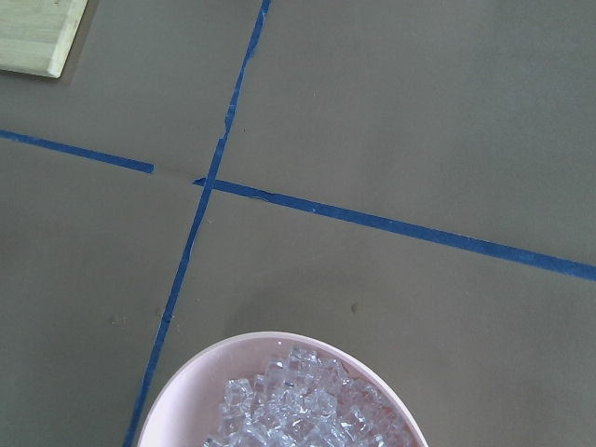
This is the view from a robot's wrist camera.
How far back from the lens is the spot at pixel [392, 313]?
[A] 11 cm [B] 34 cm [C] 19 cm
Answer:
B
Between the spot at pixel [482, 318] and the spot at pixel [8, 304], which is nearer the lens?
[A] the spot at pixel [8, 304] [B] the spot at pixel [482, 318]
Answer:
B
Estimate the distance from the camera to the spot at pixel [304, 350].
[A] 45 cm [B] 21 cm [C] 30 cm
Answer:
C
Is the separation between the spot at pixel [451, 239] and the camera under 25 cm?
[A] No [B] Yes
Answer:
A
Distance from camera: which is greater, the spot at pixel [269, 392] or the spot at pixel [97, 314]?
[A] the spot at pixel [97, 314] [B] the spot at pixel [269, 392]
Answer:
A
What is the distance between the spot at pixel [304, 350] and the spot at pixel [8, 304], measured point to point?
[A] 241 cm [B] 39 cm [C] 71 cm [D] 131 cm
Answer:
B
